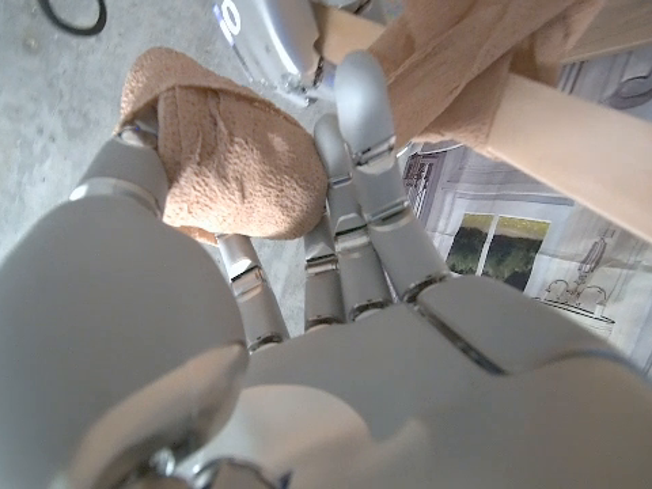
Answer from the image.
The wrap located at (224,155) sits 9.3 cm from the camera.
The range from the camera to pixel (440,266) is 9.3 cm.
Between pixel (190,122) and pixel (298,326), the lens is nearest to pixel (190,122).
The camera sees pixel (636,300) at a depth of 44.9 cm.
